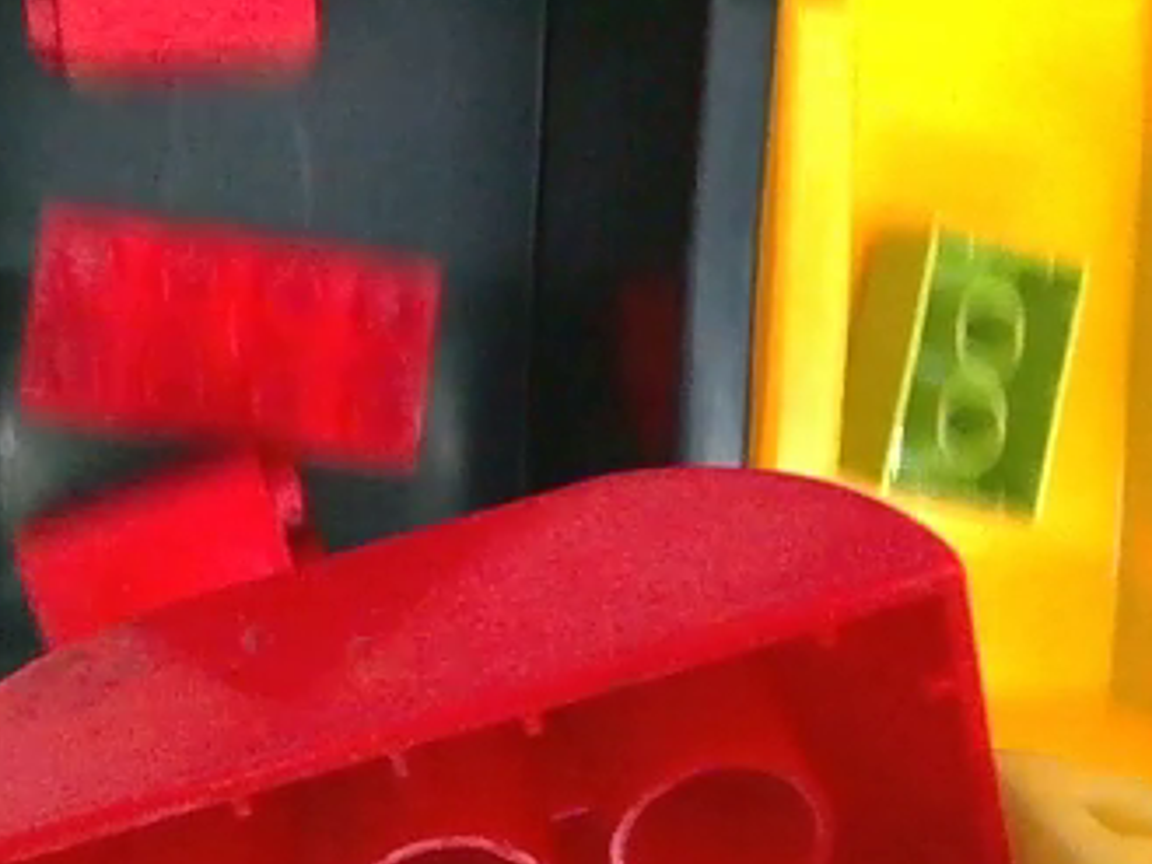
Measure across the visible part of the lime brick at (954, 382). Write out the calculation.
Actual size ~ 4.5 cm
Endpoints: (932, 494), (982, 244)
Size in the image = sqrt((982 - 932)**2 + (494 - 244)**2) = 255 px
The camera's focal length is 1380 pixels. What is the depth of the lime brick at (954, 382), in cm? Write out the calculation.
Depth = focal length * actual size / size in the image = 1380 * 4.5 / 255 = 24.4 cm
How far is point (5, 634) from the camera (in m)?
0.233
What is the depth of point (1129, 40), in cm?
26.7
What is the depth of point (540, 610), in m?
0.081
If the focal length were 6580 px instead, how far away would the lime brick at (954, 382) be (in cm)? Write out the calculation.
Depth = focal length * actual size / size in the image = 6580 * 4.5 / 255 = 116.1 cm
